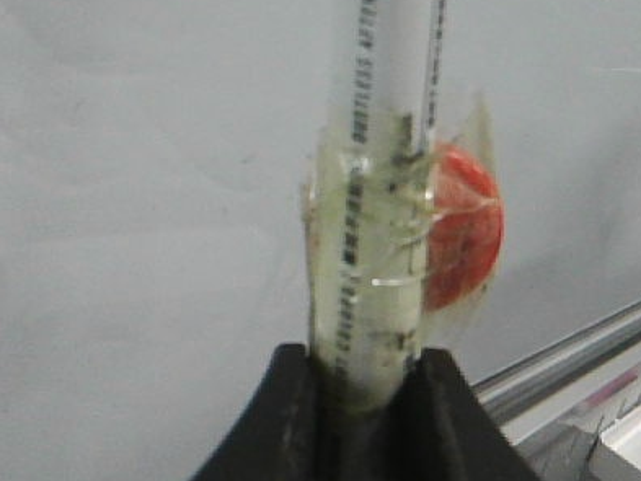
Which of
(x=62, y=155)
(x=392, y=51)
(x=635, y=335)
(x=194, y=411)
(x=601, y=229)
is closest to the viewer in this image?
(x=392, y=51)

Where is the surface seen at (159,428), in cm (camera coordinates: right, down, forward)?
(-4.0, 4.7, 21.0)

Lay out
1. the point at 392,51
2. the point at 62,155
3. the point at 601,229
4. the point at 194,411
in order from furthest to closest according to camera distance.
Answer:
the point at 601,229 → the point at 194,411 → the point at 62,155 → the point at 392,51

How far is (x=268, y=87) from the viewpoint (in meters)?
0.183

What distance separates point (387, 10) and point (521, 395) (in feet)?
1.208

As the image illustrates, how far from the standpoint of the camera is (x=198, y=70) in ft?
0.552

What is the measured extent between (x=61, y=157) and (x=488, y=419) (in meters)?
0.099

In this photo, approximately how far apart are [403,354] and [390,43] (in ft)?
0.116

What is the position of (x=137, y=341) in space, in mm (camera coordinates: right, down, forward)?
(-42, 23, 192)

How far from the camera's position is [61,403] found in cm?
18.2

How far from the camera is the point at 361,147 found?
81 millimetres

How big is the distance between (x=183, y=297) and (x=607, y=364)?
38.0 centimetres

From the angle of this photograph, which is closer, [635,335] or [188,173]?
[188,173]

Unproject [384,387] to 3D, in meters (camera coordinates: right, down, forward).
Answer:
(0.007, 0.017, 0.093)

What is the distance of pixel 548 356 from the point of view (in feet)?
1.362

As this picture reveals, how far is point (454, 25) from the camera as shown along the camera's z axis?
23.2 cm

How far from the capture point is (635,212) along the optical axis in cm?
42.0

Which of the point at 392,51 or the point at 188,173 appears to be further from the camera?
the point at 188,173

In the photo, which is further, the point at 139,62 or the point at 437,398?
the point at 139,62

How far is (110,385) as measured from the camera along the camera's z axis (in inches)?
7.52

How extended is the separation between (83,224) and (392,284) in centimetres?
9.8

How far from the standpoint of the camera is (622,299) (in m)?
0.468

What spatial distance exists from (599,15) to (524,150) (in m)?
0.058
